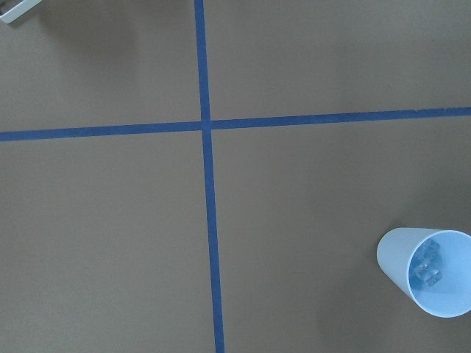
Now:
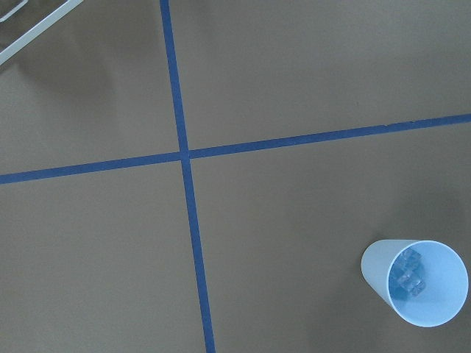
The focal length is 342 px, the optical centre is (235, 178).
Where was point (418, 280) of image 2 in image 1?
[435, 270]
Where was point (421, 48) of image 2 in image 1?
[460, 33]
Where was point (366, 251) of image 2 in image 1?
[383, 238]
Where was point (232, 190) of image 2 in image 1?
[253, 165]
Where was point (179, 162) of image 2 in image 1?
[200, 132]
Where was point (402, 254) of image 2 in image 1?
[423, 243]
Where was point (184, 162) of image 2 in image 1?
[205, 133]
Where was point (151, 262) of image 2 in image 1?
[164, 232]
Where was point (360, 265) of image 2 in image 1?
[376, 251]
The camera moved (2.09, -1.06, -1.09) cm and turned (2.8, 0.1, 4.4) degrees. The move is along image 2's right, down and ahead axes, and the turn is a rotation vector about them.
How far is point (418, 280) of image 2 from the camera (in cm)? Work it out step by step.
In image 1: (435, 270)
Lens distortion: small
With the camera's turn undone = (435, 270) rotated by (-2.8, -0.1, -4.4) degrees = (444, 272)
Disparity in x = 444 − 418 = 26 px
Pixels from centre = 444 − 235 = 209 px
Depth = (focal length × move right − pixels from centre × move ahead) / disparity = (342 × 2.09 − 209 × (-1.09)) / 26 = (714.78 − (-227.81)) / 26 = 942.59 / 26 = 36.3 cm
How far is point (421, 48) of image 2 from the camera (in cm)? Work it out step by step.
In image 1: (460, 33)
Lens distortion: small
With the camera's turn undone = (460, 33) rotated by (-2.8, -0.1, -4.4) degrees = (444, 36)
Disparity in x = 444 − 421 = 23 px
Pixels from centre = 444 − 235 = 209 px
Depth = (focal length × move right − pixels from centre × move ahead) / disparity = (342 × 2.09 − 209 × (-1.09)) / 23 = (714.78 − (-227.81)) / 23 = 942.59 / 23 = 41.0 cm
